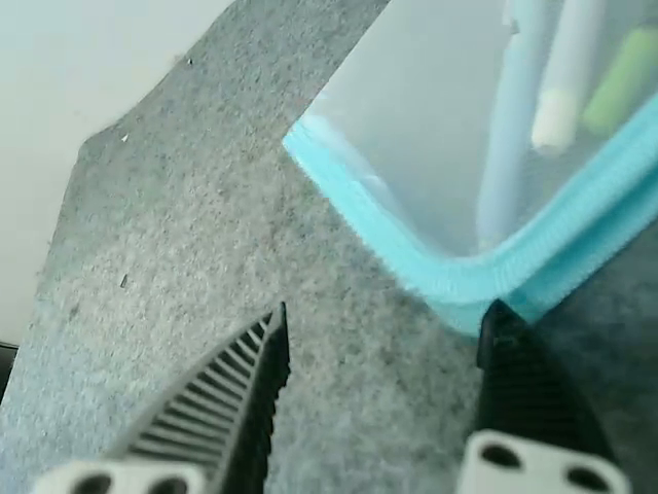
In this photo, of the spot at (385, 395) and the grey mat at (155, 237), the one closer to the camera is the spot at (385, 395).
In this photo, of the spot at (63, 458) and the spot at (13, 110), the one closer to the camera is the spot at (63, 458).
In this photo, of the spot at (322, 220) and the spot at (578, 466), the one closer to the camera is the spot at (578, 466).
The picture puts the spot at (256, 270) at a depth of 21.5 centimeters.
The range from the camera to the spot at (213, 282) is 23.4 centimeters.
